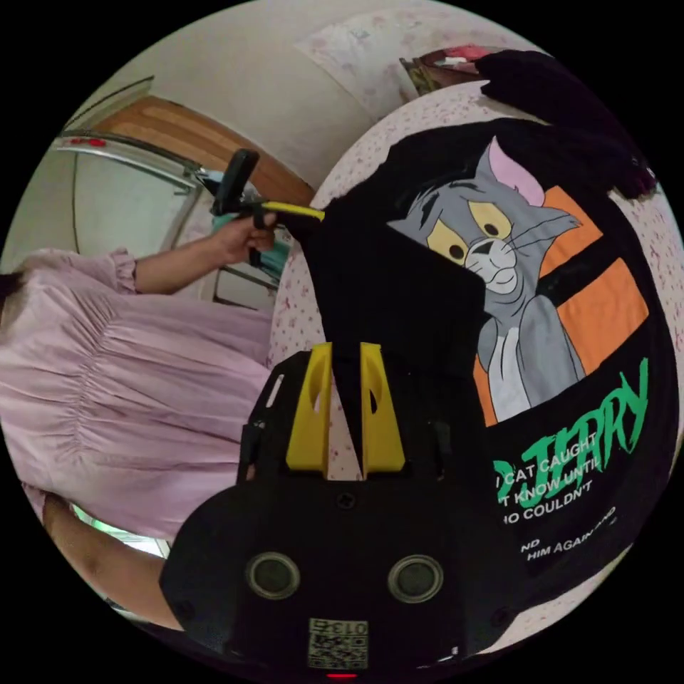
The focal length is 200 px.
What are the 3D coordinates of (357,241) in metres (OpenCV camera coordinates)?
(0.022, -0.148, 0.261)

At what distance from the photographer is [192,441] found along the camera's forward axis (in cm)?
18.3

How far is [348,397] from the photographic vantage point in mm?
229

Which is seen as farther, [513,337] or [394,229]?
[394,229]

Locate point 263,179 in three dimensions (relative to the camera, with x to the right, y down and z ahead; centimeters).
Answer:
(-58.6, -124.6, 111.1)

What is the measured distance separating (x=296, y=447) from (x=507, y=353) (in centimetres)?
18.1

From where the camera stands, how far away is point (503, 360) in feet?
0.461

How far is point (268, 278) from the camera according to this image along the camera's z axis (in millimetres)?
777

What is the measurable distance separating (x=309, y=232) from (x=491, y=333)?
0.318m

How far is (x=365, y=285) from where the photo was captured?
23.9 cm

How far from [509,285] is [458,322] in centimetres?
6.5

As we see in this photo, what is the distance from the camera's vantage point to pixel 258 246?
1.054 ft

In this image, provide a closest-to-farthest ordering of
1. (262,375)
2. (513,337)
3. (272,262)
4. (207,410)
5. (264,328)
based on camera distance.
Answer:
(513,337) < (207,410) < (262,375) < (264,328) < (272,262)

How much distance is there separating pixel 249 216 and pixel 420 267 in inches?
11.79

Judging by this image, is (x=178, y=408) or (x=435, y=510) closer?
(x=435, y=510)

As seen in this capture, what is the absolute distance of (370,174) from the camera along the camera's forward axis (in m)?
0.279

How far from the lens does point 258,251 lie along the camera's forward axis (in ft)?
1.109

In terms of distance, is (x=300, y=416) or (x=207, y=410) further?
(x=207, y=410)

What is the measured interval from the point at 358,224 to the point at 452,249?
0.150 m

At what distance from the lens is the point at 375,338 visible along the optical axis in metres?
0.218

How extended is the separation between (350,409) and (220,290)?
2.091 ft

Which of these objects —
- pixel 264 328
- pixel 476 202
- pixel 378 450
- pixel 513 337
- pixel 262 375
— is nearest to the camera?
pixel 378 450

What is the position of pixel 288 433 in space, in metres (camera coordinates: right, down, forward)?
(-0.020, 0.032, 0.068)
